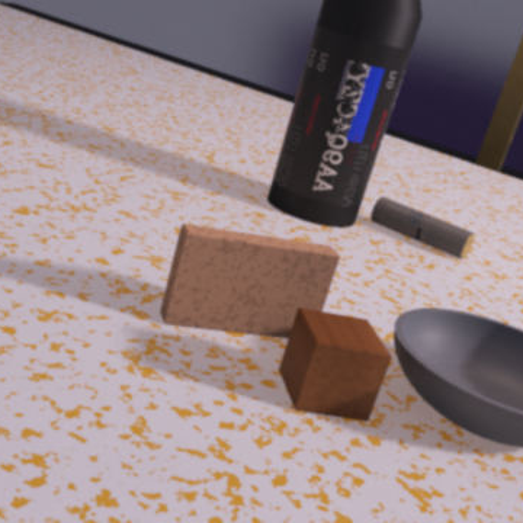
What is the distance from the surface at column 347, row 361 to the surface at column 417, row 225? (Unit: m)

0.26

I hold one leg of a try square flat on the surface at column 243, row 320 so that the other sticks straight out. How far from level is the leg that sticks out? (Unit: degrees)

0

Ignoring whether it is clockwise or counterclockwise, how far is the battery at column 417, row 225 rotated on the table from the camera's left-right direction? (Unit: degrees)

33

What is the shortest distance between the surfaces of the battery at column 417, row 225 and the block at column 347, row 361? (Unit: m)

0.22

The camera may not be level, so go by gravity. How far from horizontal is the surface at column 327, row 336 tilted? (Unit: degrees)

1

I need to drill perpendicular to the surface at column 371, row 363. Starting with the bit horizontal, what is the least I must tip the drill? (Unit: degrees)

0

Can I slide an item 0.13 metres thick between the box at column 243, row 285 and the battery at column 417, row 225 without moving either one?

yes

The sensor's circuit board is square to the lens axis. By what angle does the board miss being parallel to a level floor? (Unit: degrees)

71

